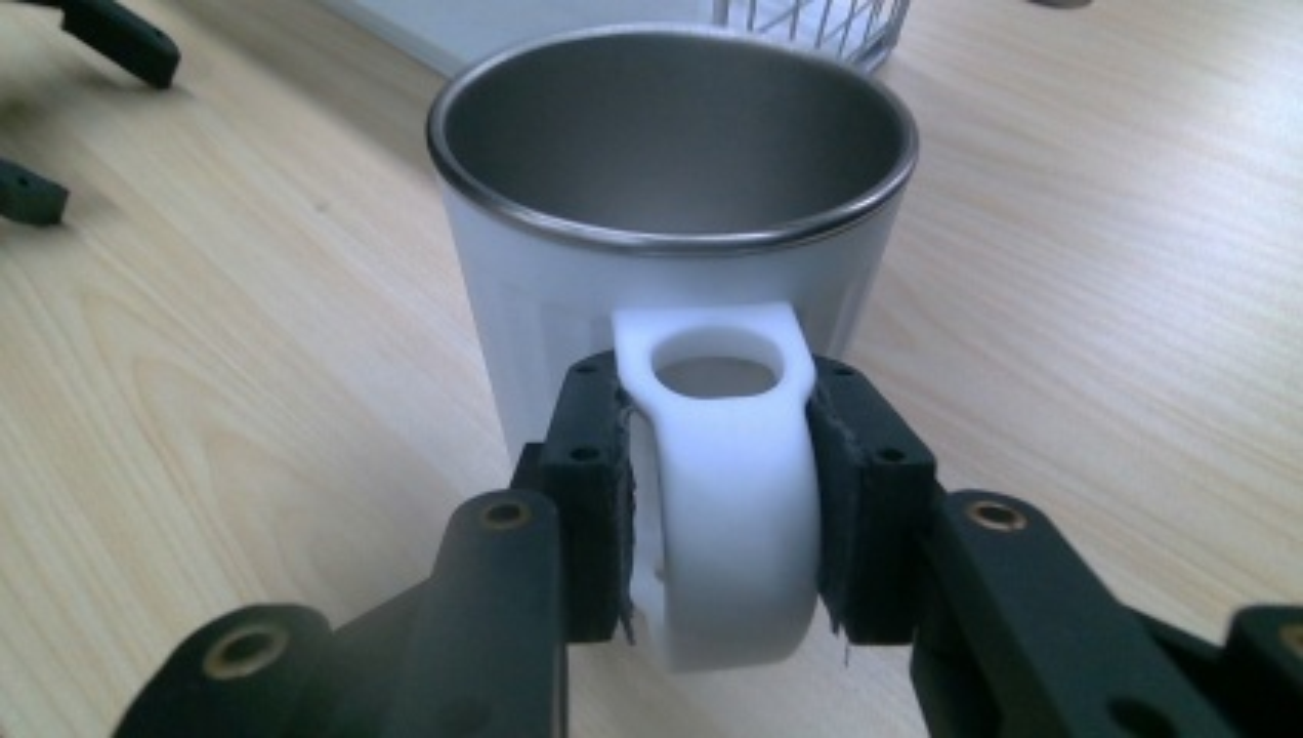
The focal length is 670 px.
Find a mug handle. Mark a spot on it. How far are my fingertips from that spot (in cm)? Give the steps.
Where the fingertips would meet: at (703, 407), depth ≈ 11.2 cm
Mug handle: at (726, 607), depth ≈ 8.5 cm
Forward = object depth − fingertip depth = 8.5 − 11.2 = -2.7 cm
Right of the fingertips ≈ 0.1 cm
Down from the fingertips ≈ 2.4 cm
Distance = √(forward² + right² + down²) = √((-2.7)² + 0.1² + 2.4²) = 3.6 cm
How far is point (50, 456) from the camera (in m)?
0.195
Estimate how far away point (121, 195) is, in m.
0.261
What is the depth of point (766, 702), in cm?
16.1
